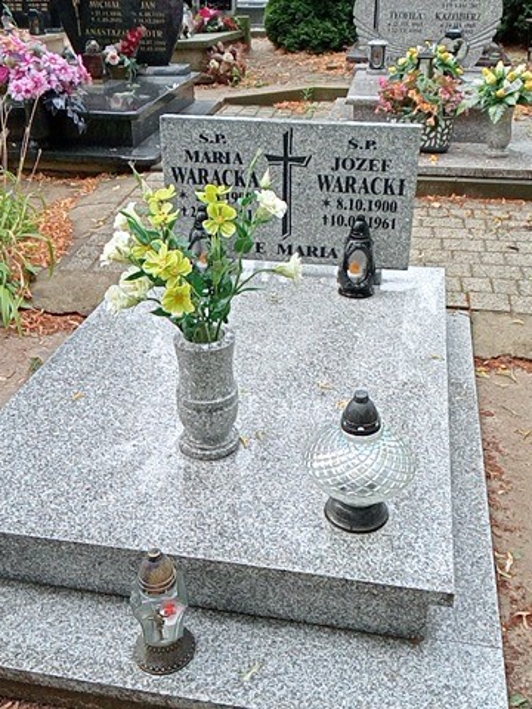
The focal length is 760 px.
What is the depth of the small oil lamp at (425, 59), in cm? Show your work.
Endpoints: (427, 44), (426, 76)
Actual size ≈ 21.6 cm
Size in pixels = √((427 - 426)² + (76 - 44)²) = 32 px
Distance = focal length × actual size / size in pixels = 760 × 21.6 / 32 = 513.0 cm
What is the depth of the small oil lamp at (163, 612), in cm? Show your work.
Endpoints: (157, 548), (167, 675)
Actual size ≈ 23.7 cm
Size in pixels = √((167 - 157)² + (675 - 548)²) = 127 px
Distance = focal length × actual size / size in pixels = 760 × 23.7 / 127 = 141.8 cm
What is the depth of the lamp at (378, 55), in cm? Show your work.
Endpoints: (378, 38), (376, 72)
Actual size ≈ 24.2 cm
Size in pixels = √((378 - 376)² + (72 - 38)²) = 34 px
Distance = focal length × actual size / size in pixels = 760 × 24.2 / 34 = 540.9 cm
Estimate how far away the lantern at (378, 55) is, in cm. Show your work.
Endpoints: (378, 38), (376, 72)
Actual size ≈ 24.2 cm
Size in pixels = √((378 - 376)² + (72 - 38)²) = 34 px
Distance = focal length × actual size / size in pixels = 760 × 24.2 / 34 = 540.9 cm
